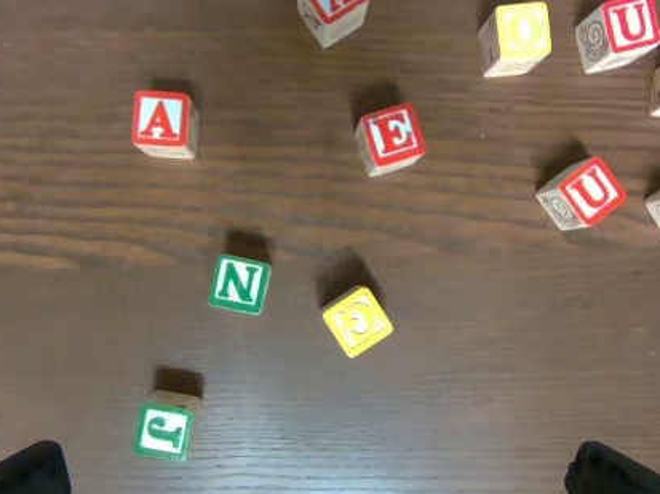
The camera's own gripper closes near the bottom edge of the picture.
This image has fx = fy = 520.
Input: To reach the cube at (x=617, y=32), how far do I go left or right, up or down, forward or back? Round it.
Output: Right: 0.17 metres, up: 0.07 metres and forward: 0.25 metres
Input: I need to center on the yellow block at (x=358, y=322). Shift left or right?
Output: Right
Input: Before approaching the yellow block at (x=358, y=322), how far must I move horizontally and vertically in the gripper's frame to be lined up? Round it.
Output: Right: 0.03 metres and down: 0.07 metres
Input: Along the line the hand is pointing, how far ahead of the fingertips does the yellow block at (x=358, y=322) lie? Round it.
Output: 0.18 metres
